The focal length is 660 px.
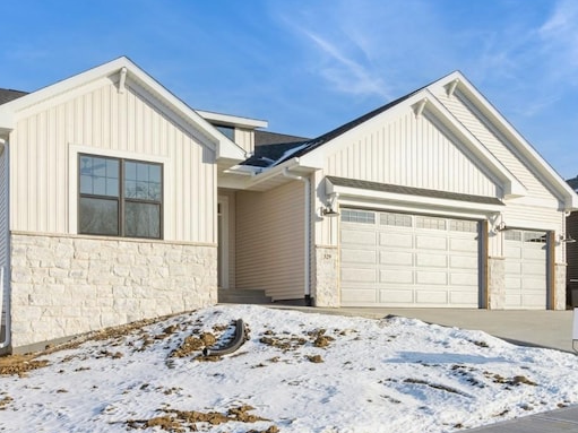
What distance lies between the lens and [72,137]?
12493 mm

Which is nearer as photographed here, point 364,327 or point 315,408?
point 315,408

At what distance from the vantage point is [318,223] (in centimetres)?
1489

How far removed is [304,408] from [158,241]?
24.5 feet

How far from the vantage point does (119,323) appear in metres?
12.6

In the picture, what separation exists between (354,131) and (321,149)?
1220 millimetres

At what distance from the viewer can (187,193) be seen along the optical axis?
13.8 metres

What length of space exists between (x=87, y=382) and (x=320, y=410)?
3.36 metres

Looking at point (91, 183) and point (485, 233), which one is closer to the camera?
point (91, 183)

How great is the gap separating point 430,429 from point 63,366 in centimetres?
570

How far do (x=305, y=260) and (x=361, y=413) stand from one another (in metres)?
8.67

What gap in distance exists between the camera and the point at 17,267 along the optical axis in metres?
11.7

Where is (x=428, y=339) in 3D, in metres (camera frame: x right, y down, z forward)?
(2.08, 1.84, 9.91)

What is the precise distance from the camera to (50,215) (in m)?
12.1

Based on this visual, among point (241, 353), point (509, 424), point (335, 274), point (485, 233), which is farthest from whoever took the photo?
point (485, 233)

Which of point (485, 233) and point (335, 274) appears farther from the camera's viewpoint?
point (485, 233)

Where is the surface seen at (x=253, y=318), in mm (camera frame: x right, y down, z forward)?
(-589, 1708, 11045)

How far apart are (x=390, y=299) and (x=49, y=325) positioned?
791 centimetres

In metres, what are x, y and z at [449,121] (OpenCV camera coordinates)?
(4.12, -2.44, 17.05)

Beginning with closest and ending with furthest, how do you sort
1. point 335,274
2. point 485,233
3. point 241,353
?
point 241,353, point 335,274, point 485,233

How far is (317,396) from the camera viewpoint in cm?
695

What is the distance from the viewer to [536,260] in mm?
19335

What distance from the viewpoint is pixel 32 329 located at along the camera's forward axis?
11710mm
